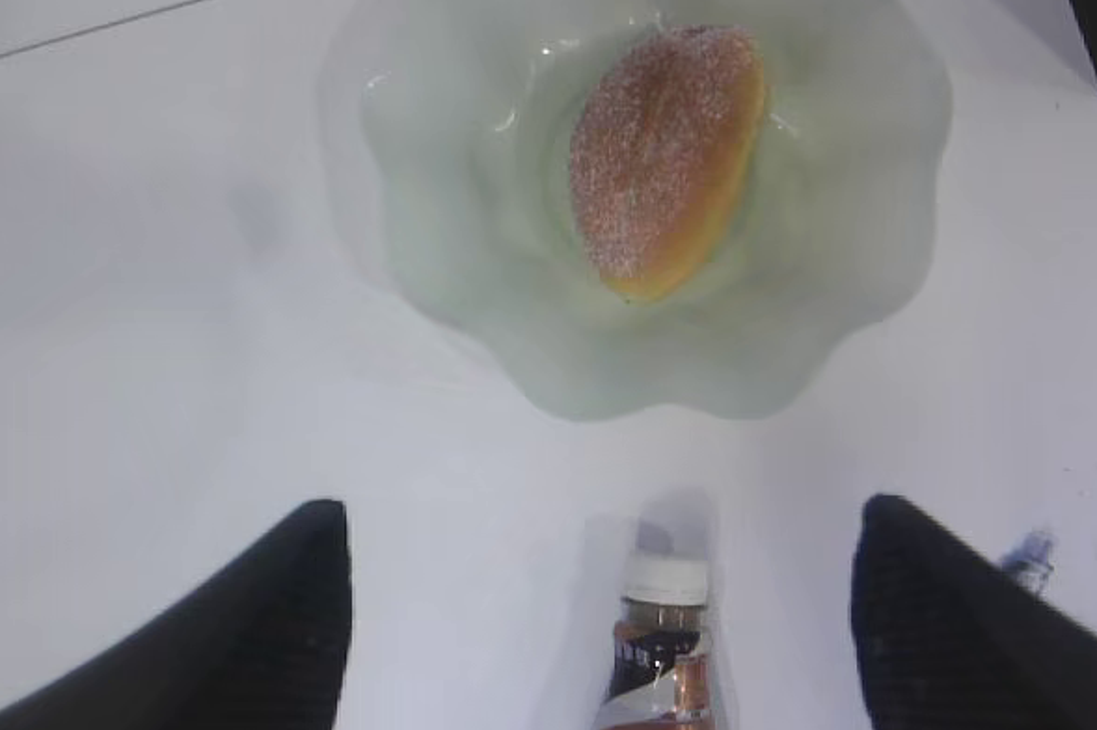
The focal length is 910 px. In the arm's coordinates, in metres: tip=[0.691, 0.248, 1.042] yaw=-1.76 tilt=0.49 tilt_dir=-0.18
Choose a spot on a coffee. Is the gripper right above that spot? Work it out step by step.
Coffee: pixel (663, 689)
Going straight down, the gripper lands at: (595, 472)
Error right in the image ≈ 0.025 m
Error up in the image ≈ -0.075 m
Image right, in the arm's axes = (cos(yaw), sin(yaw)) = (cos(-1.76), sin(-1.76)) = (-0.188, -0.982)
Image up, in the arm's axes = (-sin(yaw), cos(yaw)) = (0.982, -0.188)
Move = error right × image right + error up × image up = 0.025 × (-0.188, -0.982) + (-0.075) × (0.982, -0.188) = (-0.078, -0.010) m
Target = tip + move = (0.691, 0.248) + (-0.078, -0.010) = (0.613, 0.238) m
Distance to move = √((-0.078)² + (-0.010)²) = 0.079 m
Lined up (within 0.02 m)? 0.079 ≥ 0.02, so no
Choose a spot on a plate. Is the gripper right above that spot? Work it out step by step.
Plate: pixel (457, 261)
Going straight down, the gripper lands at: (595, 472)
Error right in the image ≈ -0.054 m
Error up in the image ≈ 0.082 m
Image right, in the arm's axes = (cos(yaw), sin(yaw)) = (cos(-1.76), sin(-1.76)) = (-0.188, -0.982)
Image up, in the arm's axes = (-sin(yaw), cos(yaw)) = (0.982, -0.188)
Move = error right × image right + error up × image up = -0.054 × (-0.188, -0.982) + 0.082 × (0.982, -0.188) = (0.091, 0.038) m
Target = tip + move = (0.691, 0.248) + (0.091, 0.038) = (0.782, 0.286) m
Distance to move = √(0.091² + 0.038²) = 0.099 m
Lined up (within 0.02 m)? 0.099 ≥ 0.02, so no
